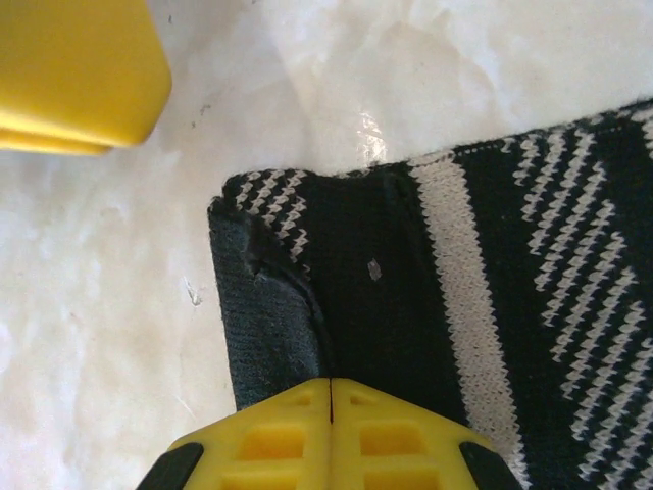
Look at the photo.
Find the distance between the surface at 427,358 and the camera. Use a full sentence. Answer: The surface at 427,358 lies at roughly 3.3 in from the camera.
From the camera's point of view, is the surface at 141,437 or the surface at 298,433 farther away? Use a full sentence. Answer: Depth comparison of the surface at 298,433 and the surface at 141,437: the farther is the surface at 141,437.
For the surface at 212,382 and the surface at 535,353, how much farther from the camera is the first? Use a full sentence. Answer: From the viewpoint, the surface at 212,382 is farther than the surface at 535,353 by approximately 1.3 in.
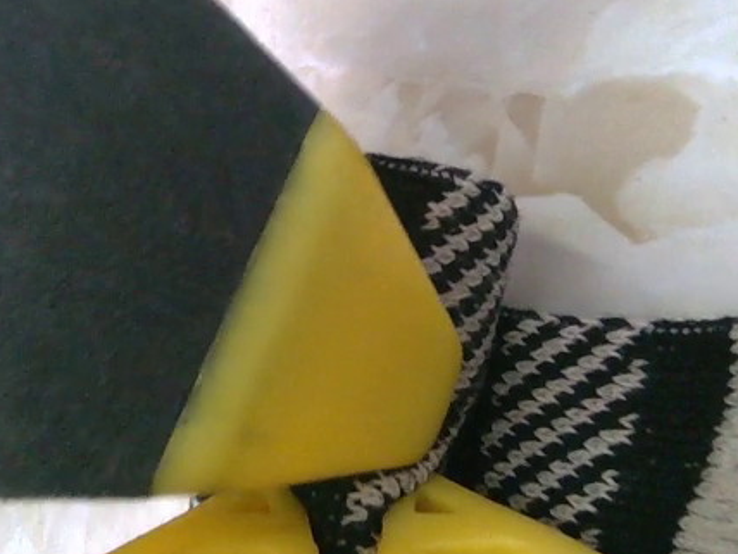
Find the distance between the surface at 549,447 and the camera. Use a full sentence. Answer: The surface at 549,447 lies at roughly 3.8 in from the camera.
From the camera's point of view, is the surface at 42,325 or the surface at 476,484 farther away? Use a full sentence. Answer: Depth comparison of the surface at 476,484 and the surface at 42,325: the farther is the surface at 476,484.
